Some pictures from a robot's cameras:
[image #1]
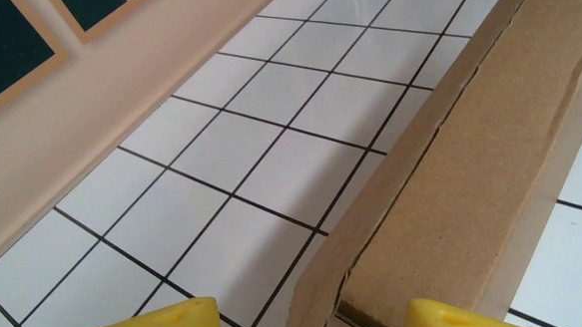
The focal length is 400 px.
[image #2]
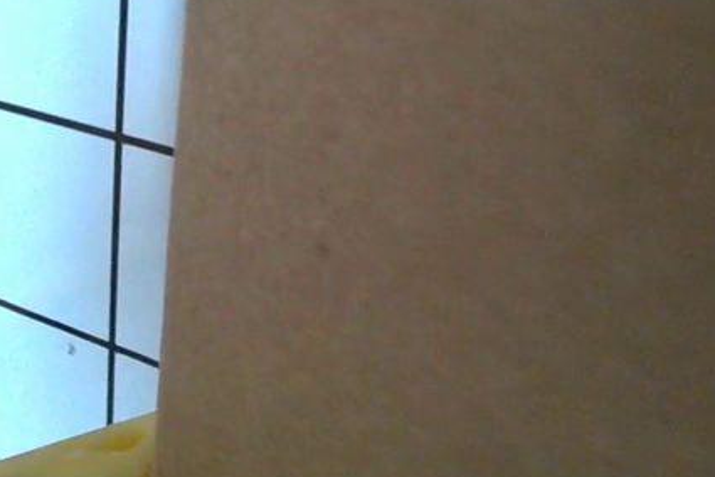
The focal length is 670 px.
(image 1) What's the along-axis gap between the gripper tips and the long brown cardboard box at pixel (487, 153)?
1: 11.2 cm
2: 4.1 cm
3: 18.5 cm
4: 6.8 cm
4
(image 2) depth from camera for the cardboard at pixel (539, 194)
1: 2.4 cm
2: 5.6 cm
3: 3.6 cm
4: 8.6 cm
2
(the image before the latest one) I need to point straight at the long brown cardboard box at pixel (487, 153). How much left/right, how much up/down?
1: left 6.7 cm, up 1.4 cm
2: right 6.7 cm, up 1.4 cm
2
